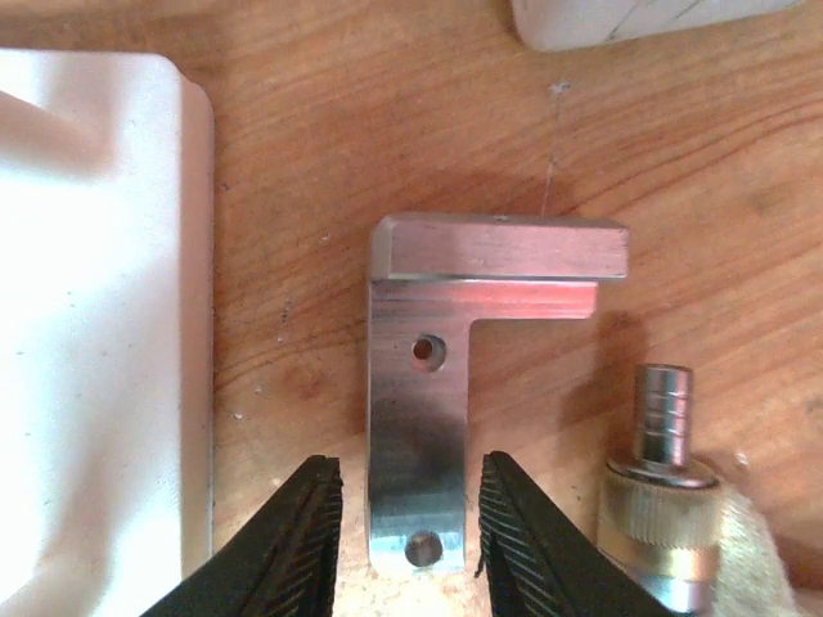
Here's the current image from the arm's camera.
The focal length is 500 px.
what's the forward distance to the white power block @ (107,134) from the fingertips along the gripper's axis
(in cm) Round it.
2 centimetres.
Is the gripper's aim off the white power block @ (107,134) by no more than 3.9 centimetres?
Nope.
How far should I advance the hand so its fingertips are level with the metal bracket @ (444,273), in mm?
12 millimetres.
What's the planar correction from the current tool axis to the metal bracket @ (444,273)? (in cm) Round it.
Right: 1 centimetre / up: 4 centimetres.
